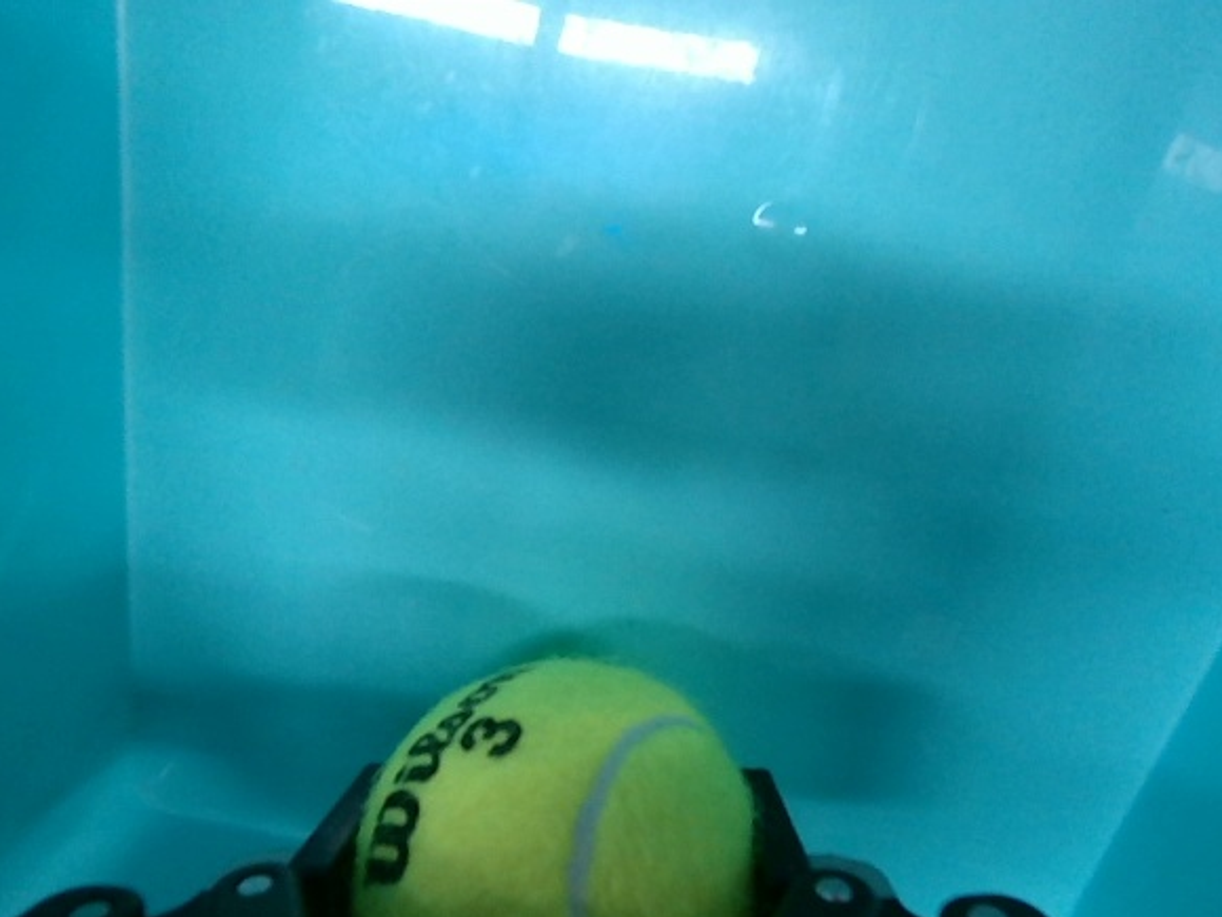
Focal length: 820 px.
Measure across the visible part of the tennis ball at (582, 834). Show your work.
True size ~ 6.1 cm
Endpoints: (359, 834), (751, 834)
Size in pixels = 751 - 359 = 392 px
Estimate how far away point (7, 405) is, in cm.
12.4
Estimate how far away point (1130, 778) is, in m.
0.17
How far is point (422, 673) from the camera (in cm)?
16.7
